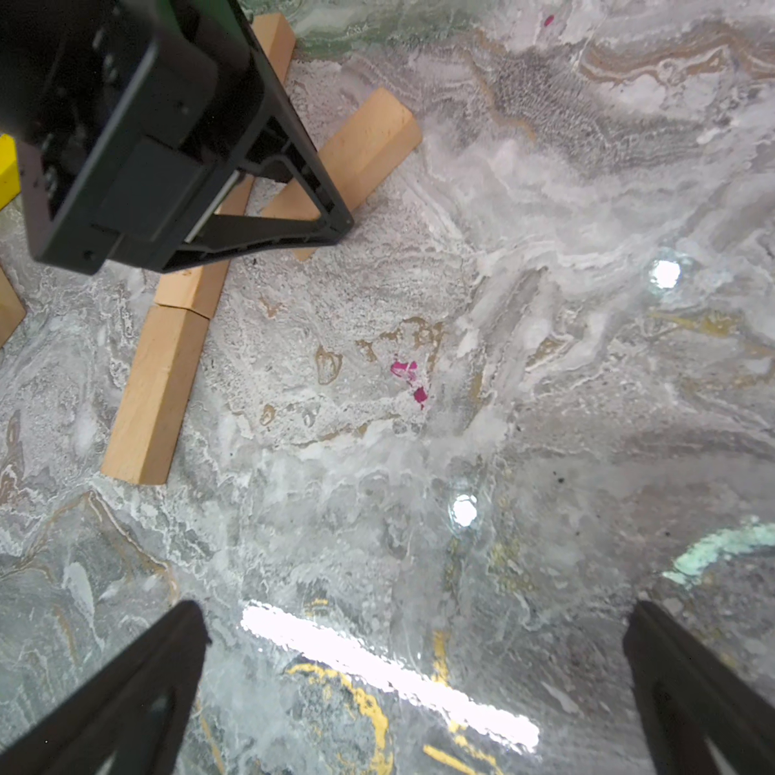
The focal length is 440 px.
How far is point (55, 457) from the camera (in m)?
0.227
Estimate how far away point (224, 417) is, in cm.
19.8
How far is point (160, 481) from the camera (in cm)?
19.7
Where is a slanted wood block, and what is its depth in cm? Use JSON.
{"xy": [140, 445], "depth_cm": 19.1}
